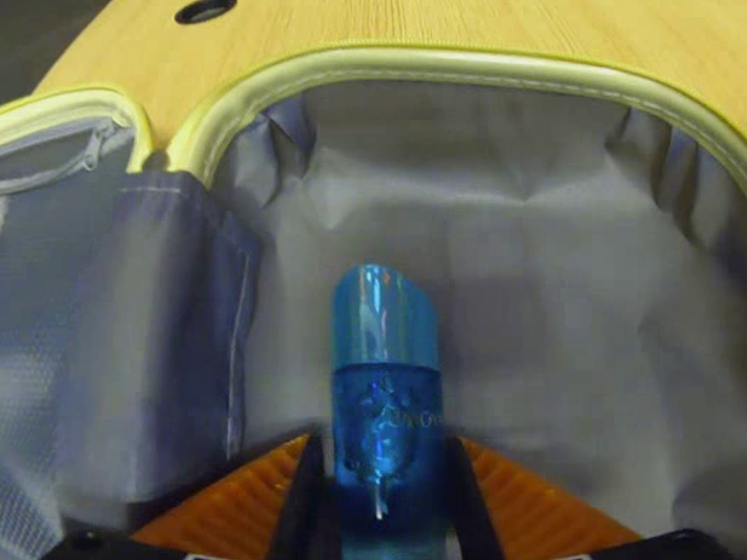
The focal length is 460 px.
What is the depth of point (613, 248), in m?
0.186
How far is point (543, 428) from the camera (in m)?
0.153
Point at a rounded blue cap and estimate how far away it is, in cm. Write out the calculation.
Pixel: (382, 318)
Edge pixels: (332, 315), (435, 317)
Size in the image = sqrt((435 - 332)**2 + (317 - 315)**2) = 103 px
Actual size ~ 3.5 cm
Distance from the camera = focal length * actual size / size in the image = 460 * 3.5 / 103 = 15.6 cm
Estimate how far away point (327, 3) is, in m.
0.338
